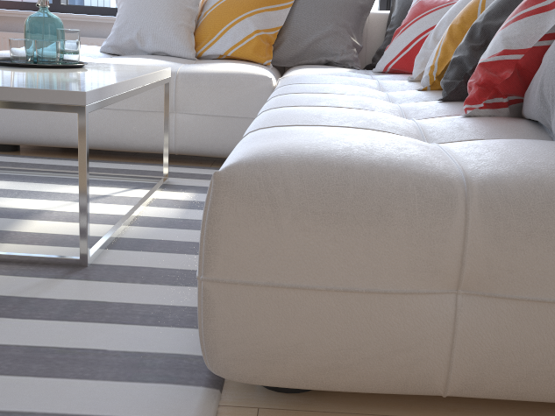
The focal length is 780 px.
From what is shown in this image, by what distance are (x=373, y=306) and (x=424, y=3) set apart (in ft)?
9.05

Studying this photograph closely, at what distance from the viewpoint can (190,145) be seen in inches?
133

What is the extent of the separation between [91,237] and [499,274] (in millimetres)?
1336

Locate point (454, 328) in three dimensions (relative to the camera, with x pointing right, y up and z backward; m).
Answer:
(0.28, -0.19, -1.22)

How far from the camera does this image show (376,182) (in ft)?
3.95

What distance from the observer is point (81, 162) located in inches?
74.9

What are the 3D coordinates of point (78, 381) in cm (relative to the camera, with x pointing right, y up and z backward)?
(-34, -30, -135)

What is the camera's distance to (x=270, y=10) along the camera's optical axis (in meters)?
3.87

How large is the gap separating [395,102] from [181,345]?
4.23ft

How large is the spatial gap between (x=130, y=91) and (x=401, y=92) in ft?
3.04

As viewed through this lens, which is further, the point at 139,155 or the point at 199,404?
the point at 139,155

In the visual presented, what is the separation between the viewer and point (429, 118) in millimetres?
2054

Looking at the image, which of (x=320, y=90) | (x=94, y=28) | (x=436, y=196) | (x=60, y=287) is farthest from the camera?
(x=94, y=28)

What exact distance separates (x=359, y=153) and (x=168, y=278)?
793 millimetres

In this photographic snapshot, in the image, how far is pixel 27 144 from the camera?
11.3ft

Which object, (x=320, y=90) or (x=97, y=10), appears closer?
(x=320, y=90)

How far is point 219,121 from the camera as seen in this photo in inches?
131

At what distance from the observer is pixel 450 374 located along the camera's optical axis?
125 cm

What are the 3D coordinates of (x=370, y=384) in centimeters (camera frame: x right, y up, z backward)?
(15, -29, -127)

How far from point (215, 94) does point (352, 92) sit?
3.08 ft

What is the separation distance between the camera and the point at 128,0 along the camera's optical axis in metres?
3.95

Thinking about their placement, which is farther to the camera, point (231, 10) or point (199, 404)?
point (231, 10)

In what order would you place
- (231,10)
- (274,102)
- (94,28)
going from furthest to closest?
1. (94,28)
2. (231,10)
3. (274,102)
